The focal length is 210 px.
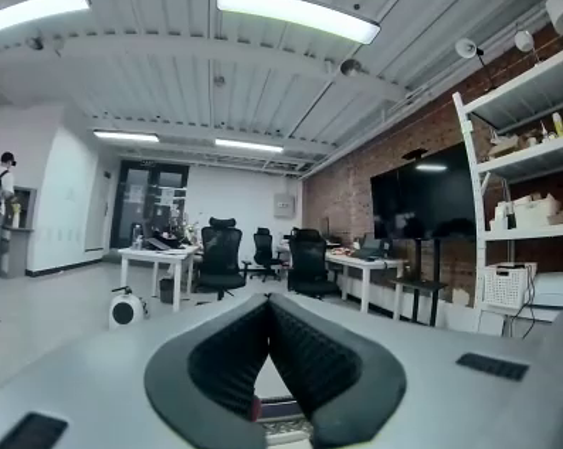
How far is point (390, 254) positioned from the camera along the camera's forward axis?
2565 millimetres

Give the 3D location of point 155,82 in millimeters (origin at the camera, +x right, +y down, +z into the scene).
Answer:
(-1699, -1874, 2188)

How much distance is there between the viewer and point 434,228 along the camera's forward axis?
1.62 metres

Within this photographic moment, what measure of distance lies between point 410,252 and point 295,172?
351.3 centimetres

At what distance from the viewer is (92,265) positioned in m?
3.62

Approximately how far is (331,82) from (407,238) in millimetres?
2027

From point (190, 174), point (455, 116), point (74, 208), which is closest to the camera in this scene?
point (455, 116)

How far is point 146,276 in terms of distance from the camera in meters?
3.68

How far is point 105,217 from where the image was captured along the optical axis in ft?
13.91

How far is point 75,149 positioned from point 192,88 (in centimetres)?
257.4

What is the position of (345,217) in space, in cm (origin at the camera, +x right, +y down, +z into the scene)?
(112.2, -11.0, 370.4)

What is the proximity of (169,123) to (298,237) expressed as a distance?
3.03 m

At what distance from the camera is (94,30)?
114.0cm

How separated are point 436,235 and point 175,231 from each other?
3.14m

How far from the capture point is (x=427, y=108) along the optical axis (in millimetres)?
2008

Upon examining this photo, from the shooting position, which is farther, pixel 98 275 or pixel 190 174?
pixel 190 174

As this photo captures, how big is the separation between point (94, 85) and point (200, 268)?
10.027ft

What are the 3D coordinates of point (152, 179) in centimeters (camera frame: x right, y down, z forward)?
(-317.8, -105.2, 462.7)

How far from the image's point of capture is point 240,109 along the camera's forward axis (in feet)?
9.77

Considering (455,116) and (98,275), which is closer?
(455,116)

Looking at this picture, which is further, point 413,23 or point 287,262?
point 287,262

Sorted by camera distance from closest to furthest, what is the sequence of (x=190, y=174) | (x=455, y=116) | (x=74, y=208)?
1. (x=455, y=116)
2. (x=74, y=208)
3. (x=190, y=174)

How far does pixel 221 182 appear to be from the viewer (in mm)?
4944
